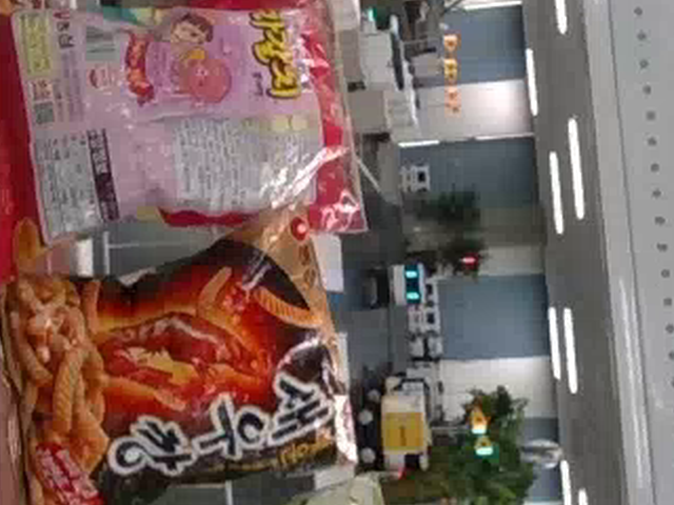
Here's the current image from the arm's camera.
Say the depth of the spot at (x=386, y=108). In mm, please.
Roughly 7988 mm.

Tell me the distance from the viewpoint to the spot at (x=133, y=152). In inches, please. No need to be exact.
Roughly 18 in.

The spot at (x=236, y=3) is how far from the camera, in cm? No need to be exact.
Roughly 51 cm.

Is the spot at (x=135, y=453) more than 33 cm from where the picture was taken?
Yes.

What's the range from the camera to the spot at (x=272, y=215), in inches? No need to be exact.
Roughly 20 in.

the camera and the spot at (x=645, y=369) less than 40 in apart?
Yes.

